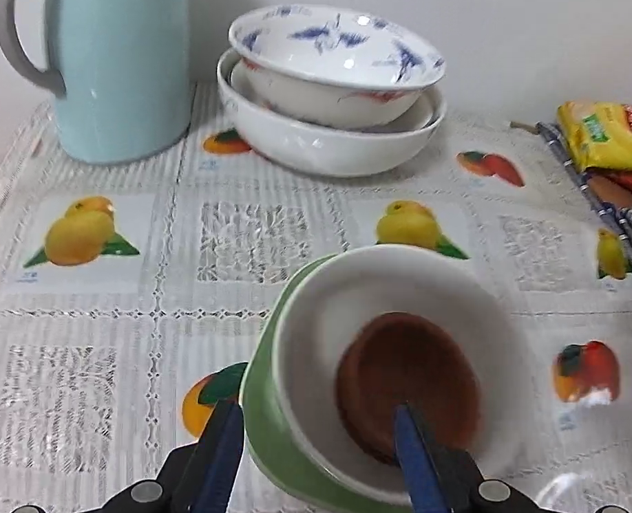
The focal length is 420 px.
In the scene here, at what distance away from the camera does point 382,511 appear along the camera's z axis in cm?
16.1

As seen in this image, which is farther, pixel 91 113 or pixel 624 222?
pixel 624 222

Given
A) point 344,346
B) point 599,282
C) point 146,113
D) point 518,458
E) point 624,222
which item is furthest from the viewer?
point 624,222

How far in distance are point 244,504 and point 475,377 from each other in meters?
0.13

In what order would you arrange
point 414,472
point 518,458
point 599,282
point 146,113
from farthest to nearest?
1. point 599,282
2. point 146,113
3. point 518,458
4. point 414,472

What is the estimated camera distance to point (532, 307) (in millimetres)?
300

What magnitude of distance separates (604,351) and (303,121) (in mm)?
305

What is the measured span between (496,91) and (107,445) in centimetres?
55.4

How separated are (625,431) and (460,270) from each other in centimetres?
21.2

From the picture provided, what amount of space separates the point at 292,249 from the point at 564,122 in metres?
0.42

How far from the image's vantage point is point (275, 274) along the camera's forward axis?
27.6cm

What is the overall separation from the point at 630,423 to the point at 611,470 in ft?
0.16

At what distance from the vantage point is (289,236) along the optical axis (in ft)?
0.98

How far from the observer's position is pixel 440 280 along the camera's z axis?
203 millimetres

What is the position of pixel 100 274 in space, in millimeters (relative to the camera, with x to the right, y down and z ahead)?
(-142, 9, 253)

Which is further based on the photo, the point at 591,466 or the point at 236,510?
the point at 591,466

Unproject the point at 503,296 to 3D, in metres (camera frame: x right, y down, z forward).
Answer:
(0.143, 0.028, 0.301)

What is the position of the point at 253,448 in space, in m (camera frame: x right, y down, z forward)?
(-0.028, 0.084, 0.171)

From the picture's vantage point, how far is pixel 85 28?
23.2cm

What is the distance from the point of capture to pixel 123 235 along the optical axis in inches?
10.90

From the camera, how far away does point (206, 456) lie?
0.283ft

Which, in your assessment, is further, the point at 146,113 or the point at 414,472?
the point at 146,113

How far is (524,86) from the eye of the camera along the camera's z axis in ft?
1.59
